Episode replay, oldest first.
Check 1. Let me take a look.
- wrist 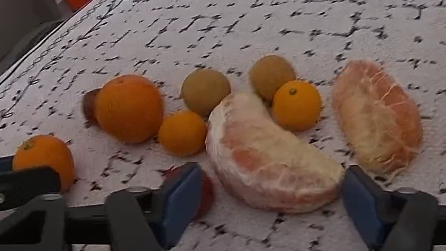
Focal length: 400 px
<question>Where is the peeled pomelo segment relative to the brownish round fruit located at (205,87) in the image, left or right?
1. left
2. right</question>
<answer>2</answer>
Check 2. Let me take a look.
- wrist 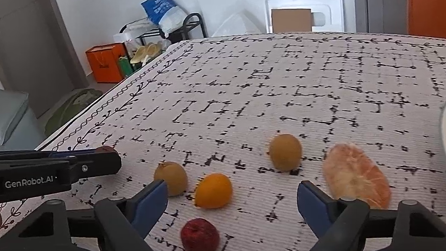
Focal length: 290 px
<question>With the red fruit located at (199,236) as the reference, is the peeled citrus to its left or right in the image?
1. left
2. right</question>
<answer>2</answer>
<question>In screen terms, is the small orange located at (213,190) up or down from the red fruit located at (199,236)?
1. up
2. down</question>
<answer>1</answer>
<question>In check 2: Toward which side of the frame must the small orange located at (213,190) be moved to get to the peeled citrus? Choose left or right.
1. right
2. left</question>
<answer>1</answer>
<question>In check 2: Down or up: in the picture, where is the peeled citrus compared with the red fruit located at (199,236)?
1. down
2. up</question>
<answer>2</answer>
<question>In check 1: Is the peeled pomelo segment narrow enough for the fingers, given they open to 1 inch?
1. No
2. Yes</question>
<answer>1</answer>
